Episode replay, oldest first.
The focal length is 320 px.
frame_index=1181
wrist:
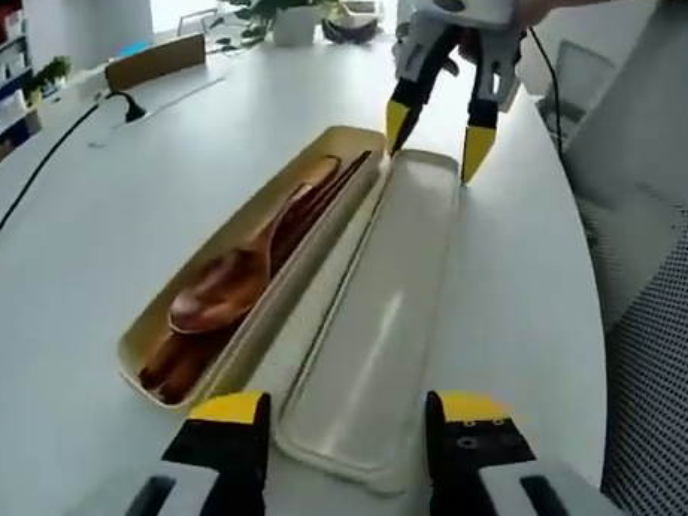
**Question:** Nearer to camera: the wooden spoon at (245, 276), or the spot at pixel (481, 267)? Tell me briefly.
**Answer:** The wooden spoon at (245, 276) is closer.

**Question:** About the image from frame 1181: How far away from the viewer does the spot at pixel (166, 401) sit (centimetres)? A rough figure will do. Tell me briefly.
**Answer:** It's roughly 11 cm from the lens.

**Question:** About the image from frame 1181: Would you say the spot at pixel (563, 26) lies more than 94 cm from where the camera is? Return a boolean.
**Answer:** True

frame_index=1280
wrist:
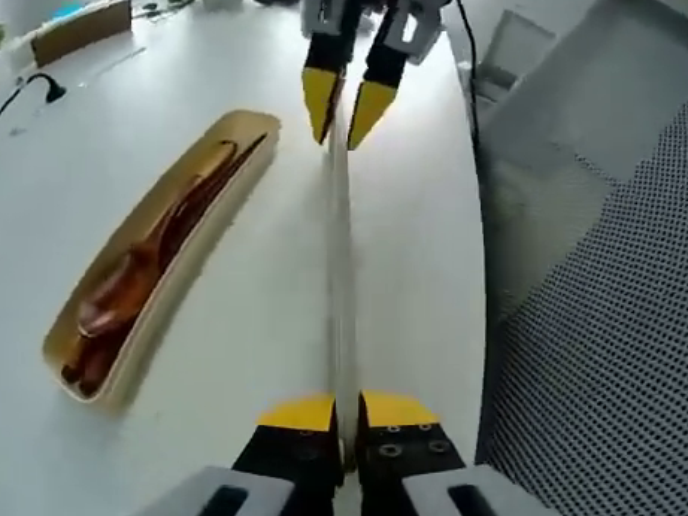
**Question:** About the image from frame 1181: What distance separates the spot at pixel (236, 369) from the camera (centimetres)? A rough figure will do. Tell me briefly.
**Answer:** 12 cm or so.

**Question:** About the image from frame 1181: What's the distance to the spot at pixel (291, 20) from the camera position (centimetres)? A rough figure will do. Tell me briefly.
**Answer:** Estimated at 73 cm.

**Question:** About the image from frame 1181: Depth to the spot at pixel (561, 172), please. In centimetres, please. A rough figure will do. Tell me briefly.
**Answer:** 26 cm or so.

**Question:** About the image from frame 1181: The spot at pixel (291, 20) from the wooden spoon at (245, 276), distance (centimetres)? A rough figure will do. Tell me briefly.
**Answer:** Around 93 cm.

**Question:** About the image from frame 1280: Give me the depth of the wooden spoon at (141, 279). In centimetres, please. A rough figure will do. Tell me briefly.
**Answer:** Depth: 14 cm.

